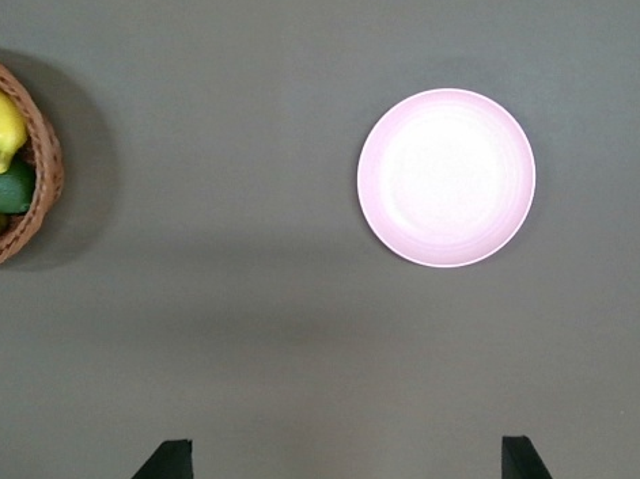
With the gripper opened to 100 millimeters, will the pink plate near (445,177) fit between the fingers? Yes or no?

No.

